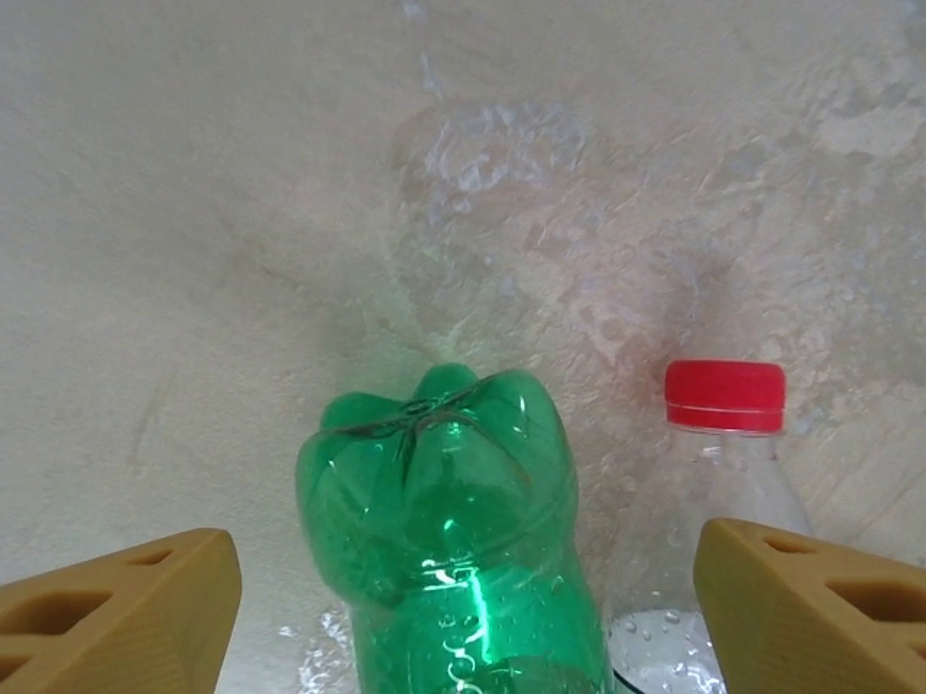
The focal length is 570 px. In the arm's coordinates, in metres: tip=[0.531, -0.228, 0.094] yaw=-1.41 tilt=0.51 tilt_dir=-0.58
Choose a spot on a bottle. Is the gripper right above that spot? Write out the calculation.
Bottle: pixel (439, 498)
Going straight down, the gripper lands at: (435, 518)
Error right in the image ≈ 0.001 m
Error up in the image ≈ 0.004 m
Image right, in the arm's axes = (cos(yaw), sin(yaw)) = (cos(-1.41), sin(-1.41)) = (0.160, -0.987)
Image up, in the arm's axes = (-sin(yaw), cos(yaw)) = (0.987, 0.160)
Move = error right · image right + error up · image up = 0.001 · (0.160, -0.987) + 0.004 · (0.987, 0.160) = (0.004, 0.000) m
Target = tip + move = (0.531, -0.228) + (0.004, 0.000) = (0.535, -0.228) m
Distance to move = √(0.004² + 0.000²) = 0.004 m
Lined up (within 0.02 m)? 0.004 < 0.02, so yes
